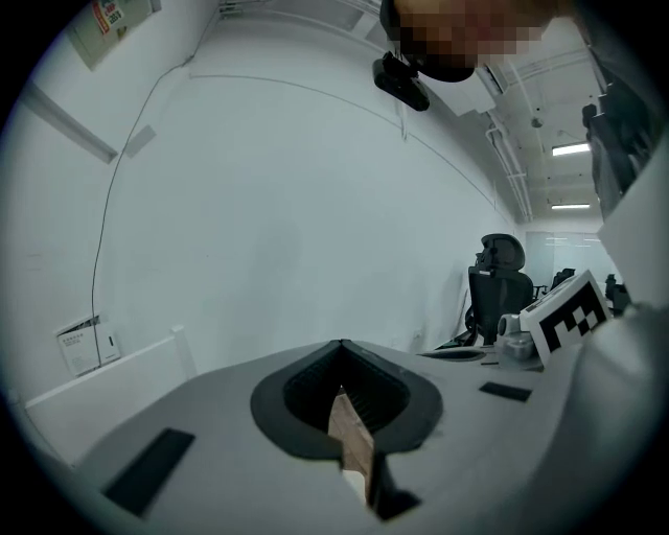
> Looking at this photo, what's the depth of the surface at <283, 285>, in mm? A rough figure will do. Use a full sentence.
The distance from the camera to the surface at <283, 285> comes out to 743 mm.
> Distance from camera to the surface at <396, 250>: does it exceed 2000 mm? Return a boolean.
false
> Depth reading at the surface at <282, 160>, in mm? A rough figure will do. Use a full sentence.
The distance between the lens and the surface at <282, 160> is 680 mm.
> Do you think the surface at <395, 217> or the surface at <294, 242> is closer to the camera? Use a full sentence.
Between the surface at <395, 217> and the surface at <294, 242>, the one more in the foreground is the surface at <294, 242>.
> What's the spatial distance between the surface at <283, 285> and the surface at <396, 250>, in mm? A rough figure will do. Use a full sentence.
Measured point to point, the surface at <283, 285> and the surface at <396, 250> are 739 mm apart.
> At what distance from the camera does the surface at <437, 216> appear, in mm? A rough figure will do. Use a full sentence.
The scene depth at the surface at <437, 216> is 1183 mm.
